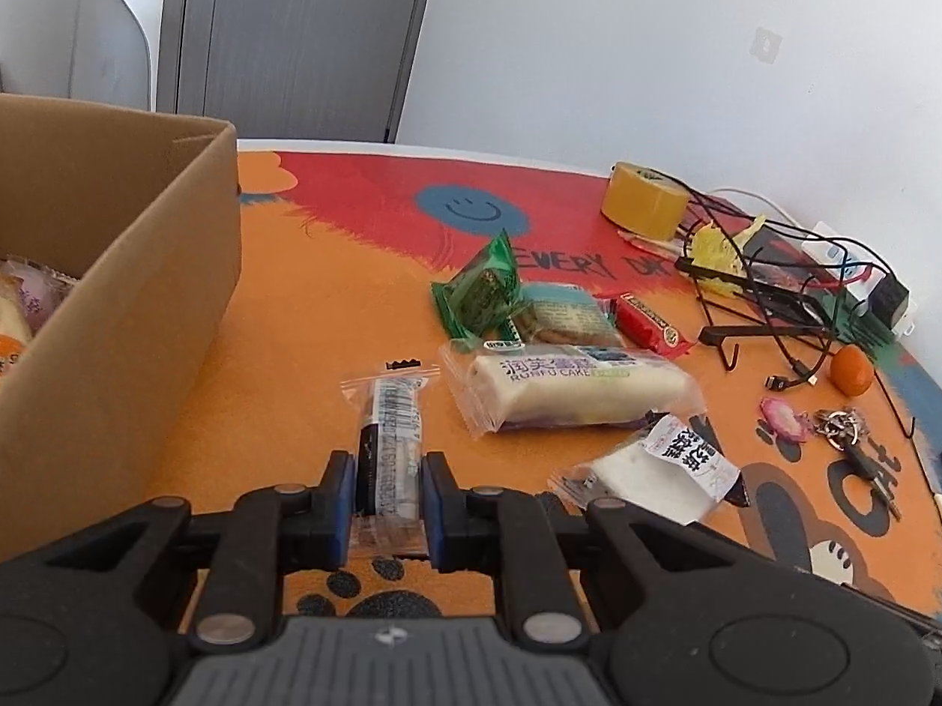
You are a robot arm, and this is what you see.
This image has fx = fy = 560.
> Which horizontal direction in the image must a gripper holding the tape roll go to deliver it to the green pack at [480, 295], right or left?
Left.
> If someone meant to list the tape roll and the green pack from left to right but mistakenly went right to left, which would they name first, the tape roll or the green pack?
The tape roll.
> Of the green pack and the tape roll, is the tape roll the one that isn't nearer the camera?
Yes.
